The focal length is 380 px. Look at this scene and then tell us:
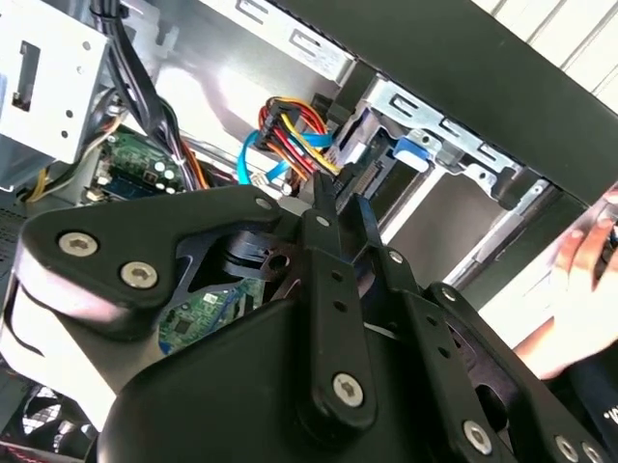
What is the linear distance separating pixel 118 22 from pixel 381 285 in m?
0.164

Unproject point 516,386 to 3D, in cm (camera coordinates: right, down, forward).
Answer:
(5.0, 3.7, 9.0)

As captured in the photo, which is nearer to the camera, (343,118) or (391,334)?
(391,334)

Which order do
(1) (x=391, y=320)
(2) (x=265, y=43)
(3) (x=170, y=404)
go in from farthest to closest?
1. (2) (x=265, y=43)
2. (1) (x=391, y=320)
3. (3) (x=170, y=404)

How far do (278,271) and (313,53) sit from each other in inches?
3.37

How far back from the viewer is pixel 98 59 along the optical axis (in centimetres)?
15.0

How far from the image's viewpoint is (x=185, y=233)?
0.084m

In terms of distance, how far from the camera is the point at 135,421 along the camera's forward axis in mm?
53

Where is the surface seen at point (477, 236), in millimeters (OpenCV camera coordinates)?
(96, 4, 214)

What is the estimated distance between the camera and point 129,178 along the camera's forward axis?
333 mm

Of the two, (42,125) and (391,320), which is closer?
(391,320)

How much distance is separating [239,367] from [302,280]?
3.0cm

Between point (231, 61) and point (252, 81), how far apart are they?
0.072ft

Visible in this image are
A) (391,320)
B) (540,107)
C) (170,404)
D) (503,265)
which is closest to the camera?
(170,404)

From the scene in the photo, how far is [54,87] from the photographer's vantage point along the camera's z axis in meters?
0.155

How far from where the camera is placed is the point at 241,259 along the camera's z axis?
10.7 centimetres

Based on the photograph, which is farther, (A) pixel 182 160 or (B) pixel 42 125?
(A) pixel 182 160

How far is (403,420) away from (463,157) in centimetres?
14.4

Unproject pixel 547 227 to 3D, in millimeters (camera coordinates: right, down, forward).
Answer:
(116, -1, 183)

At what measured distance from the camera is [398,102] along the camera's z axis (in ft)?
0.511

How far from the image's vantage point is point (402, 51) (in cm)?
14.2

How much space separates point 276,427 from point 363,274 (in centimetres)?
6.9

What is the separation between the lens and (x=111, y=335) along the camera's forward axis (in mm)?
67
